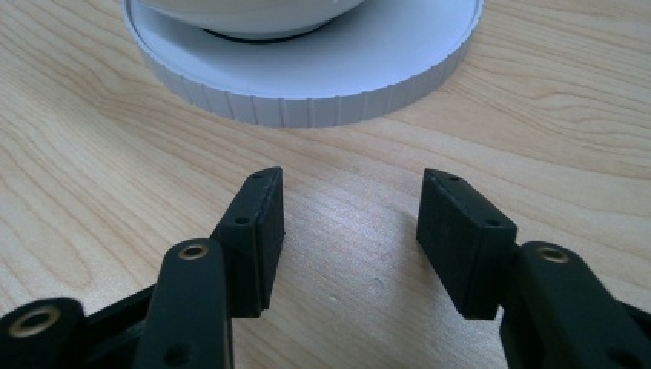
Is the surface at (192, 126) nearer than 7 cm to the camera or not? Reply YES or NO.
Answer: NO
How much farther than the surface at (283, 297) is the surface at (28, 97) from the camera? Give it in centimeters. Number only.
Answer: 4.0
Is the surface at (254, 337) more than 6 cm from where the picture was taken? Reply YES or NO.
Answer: YES
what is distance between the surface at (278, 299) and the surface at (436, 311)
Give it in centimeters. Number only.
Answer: 4.6
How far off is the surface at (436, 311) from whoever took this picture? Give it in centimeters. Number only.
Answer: 9.6
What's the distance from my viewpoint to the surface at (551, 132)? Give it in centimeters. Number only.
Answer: 13.0
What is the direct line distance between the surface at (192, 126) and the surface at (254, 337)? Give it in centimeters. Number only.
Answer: 8.2
